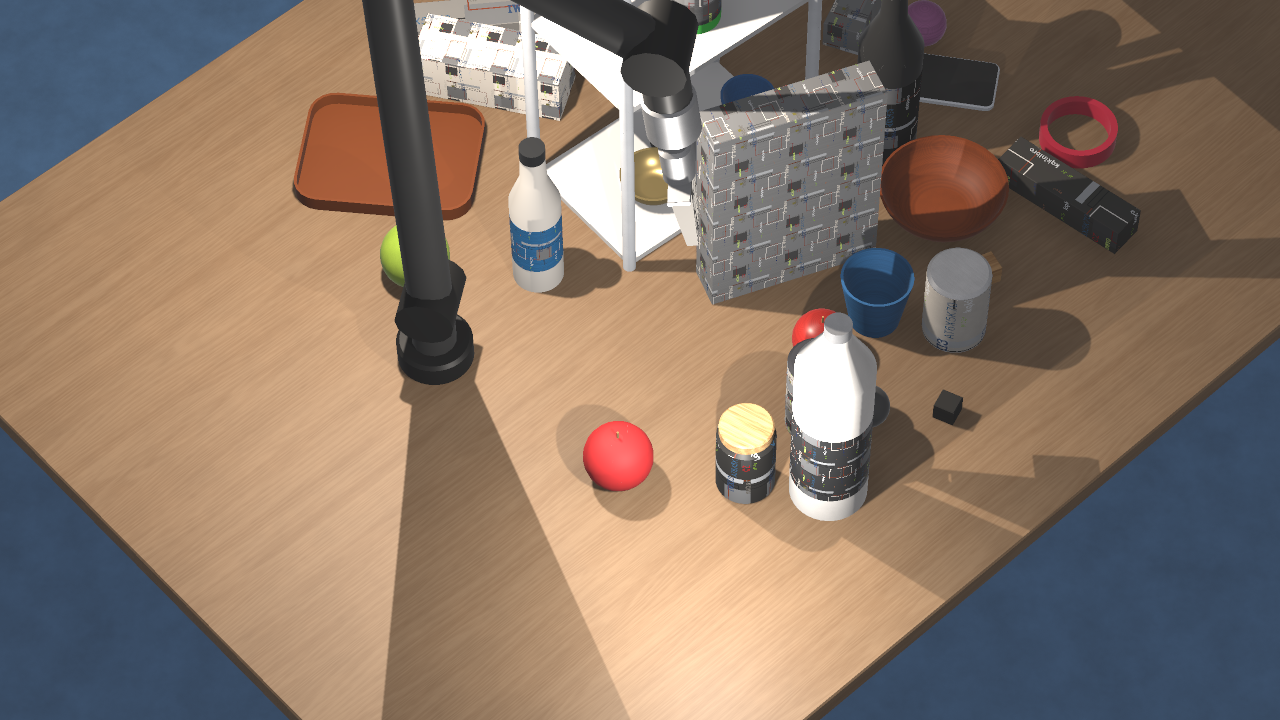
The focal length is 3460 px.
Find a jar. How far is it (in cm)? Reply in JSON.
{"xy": [745, 453], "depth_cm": 377.3}
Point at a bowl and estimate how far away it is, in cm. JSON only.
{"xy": [943, 188], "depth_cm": 411.0}
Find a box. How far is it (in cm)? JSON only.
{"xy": [490, 66], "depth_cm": 414.2}
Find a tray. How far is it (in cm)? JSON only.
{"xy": [358, 162], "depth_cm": 414.2}
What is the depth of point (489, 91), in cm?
416.9
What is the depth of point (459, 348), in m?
3.94
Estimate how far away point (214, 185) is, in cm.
412.8
